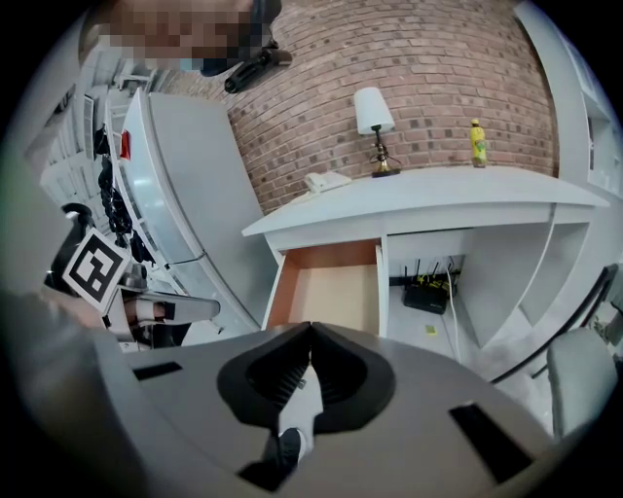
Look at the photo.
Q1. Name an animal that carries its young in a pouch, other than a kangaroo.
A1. A wombat carries its young in a pouch.

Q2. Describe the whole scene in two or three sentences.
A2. A white desk with an open drawer stands against a brick wall, with a lamp and a yellow bottle on top and a black router in the space below. A tall pale fridge is to the left of the desk, and part of a chair shows at the right. The dark jaws of a gripper are in the foreground, and a second device with a black-and-white square marker is at the left.

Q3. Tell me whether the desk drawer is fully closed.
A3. No, the drawer is open.

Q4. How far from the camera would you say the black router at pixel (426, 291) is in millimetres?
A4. 769 millimeters

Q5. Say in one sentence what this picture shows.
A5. A gripper's wide-angle camera looks toward a white desk with an open drawer, set against a brick wall.

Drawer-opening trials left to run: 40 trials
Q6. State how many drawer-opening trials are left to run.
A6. 40 trials

